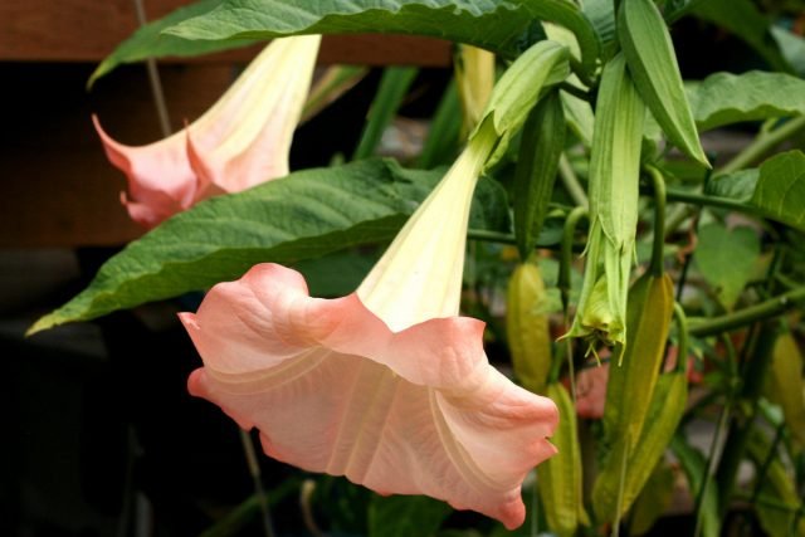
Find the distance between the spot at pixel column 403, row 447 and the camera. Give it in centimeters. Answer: 64.7 centimeters
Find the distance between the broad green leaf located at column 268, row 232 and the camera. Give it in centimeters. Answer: 70.8 centimeters
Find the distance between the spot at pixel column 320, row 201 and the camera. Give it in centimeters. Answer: 71.2 centimeters
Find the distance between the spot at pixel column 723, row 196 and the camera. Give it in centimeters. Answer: 73.0 centimeters
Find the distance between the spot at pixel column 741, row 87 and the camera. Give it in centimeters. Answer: 74.6 centimeters
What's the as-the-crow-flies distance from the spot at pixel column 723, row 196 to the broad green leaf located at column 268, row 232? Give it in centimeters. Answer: 18.3 centimeters
